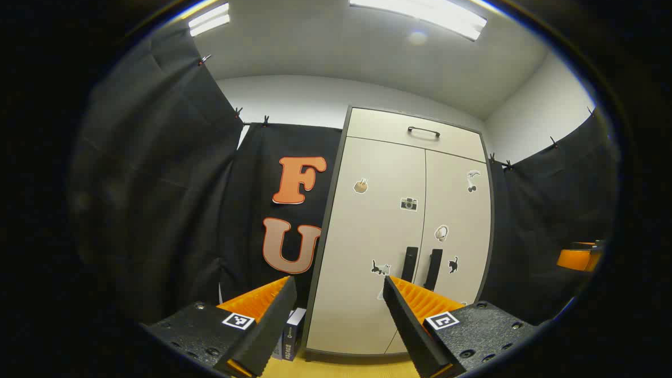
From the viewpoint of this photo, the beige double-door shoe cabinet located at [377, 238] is 0.442 meters away.
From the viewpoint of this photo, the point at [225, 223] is 0.914 meters away.
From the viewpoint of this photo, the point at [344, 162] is 0.524 meters away.
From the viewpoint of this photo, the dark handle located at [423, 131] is 0.552 meters away.
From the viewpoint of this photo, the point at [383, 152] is 0.532 meters away.
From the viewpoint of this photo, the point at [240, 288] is 0.832 meters away.
